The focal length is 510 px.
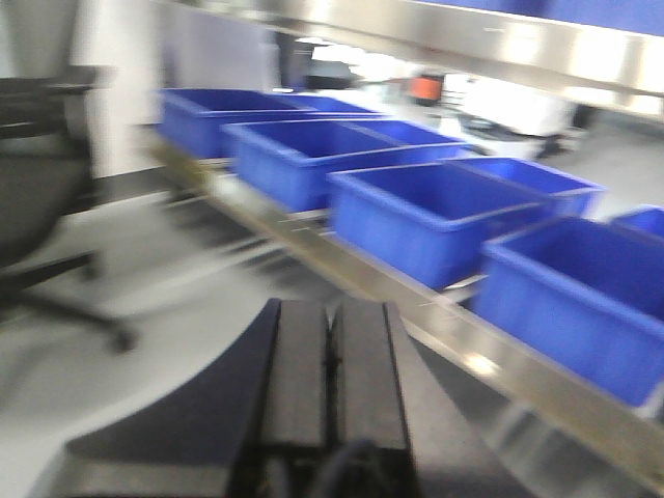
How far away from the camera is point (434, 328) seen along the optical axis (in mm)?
1089

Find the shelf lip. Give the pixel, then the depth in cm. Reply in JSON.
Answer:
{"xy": [467, 352], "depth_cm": 104.3}

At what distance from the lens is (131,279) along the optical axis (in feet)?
6.646

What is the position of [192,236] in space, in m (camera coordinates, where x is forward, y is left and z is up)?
(2.395, 0.595, -0.045)

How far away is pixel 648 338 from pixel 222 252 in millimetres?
1784

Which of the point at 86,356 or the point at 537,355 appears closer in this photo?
the point at 537,355

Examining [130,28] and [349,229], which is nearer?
[349,229]

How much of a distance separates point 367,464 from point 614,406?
970mm

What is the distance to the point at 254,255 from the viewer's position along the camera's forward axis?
7.476ft

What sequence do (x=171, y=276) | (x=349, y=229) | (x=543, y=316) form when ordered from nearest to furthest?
(x=543, y=316) < (x=349, y=229) < (x=171, y=276)

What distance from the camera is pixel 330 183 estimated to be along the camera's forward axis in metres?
1.341

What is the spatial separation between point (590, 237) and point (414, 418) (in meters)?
1.158

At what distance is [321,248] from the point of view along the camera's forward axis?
1.318 meters

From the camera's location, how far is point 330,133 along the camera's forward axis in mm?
1722

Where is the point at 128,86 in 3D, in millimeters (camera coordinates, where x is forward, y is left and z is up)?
(2281, 849, 620)

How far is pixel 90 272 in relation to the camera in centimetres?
203.1

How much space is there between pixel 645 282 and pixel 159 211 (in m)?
2.146

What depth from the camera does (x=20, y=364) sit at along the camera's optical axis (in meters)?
1.574
